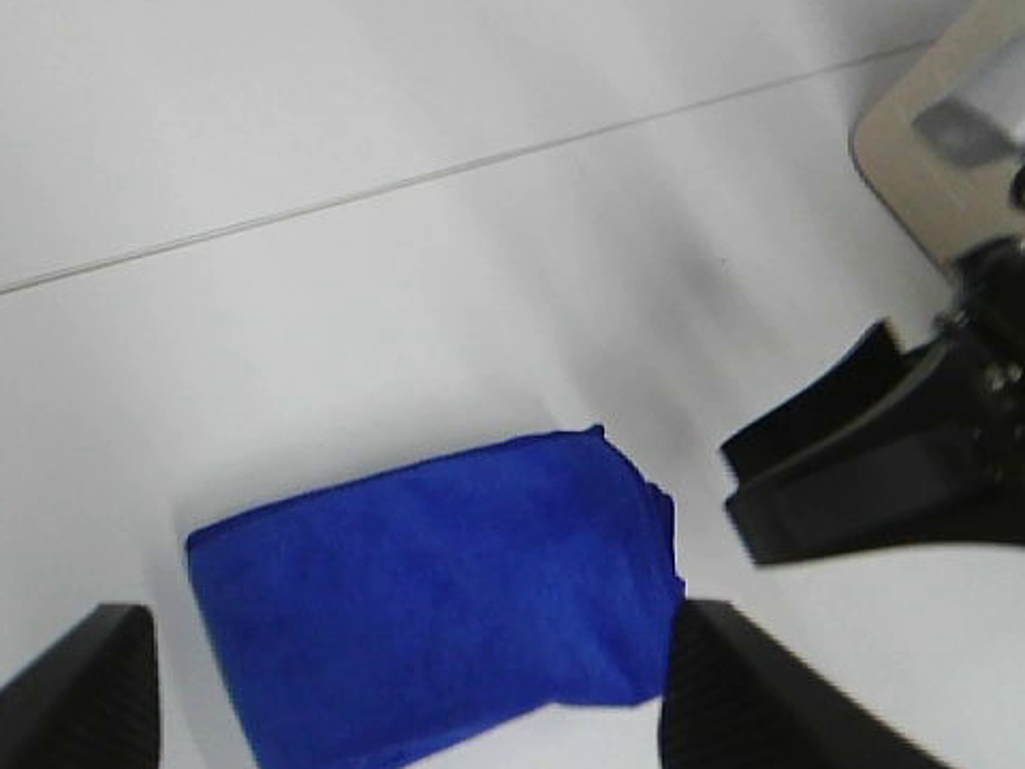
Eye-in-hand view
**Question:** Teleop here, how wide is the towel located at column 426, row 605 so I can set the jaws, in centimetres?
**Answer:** It measures about 9.8 cm.

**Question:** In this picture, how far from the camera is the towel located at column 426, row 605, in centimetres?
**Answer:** Roughly 37.4 cm.

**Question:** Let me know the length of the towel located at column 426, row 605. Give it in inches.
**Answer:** Around 7.1 in long.

